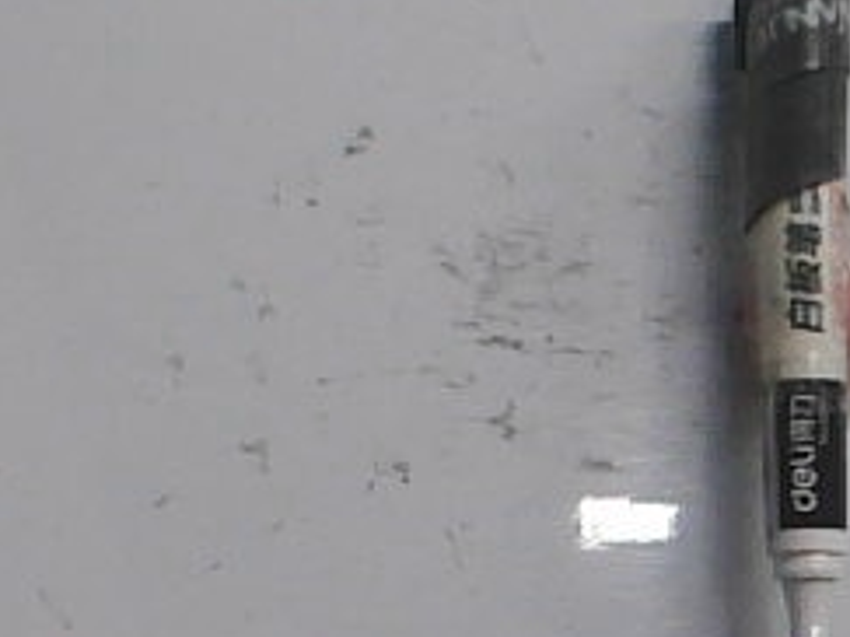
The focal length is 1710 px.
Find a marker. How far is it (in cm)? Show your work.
Location: (792, 15)
Endpoints: (753, 334), (848, 331)
Span in the image = sqrt((848 - 753)**2 + (334 - 331)**2) = 95 px
Real span ~ 1.8 cm
Depth = focal length * real span / span in the image = 1710 * 1.8 / 95 = 32.4 cm
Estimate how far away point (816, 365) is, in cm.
31.6
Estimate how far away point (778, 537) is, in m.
0.317
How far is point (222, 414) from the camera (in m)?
0.351
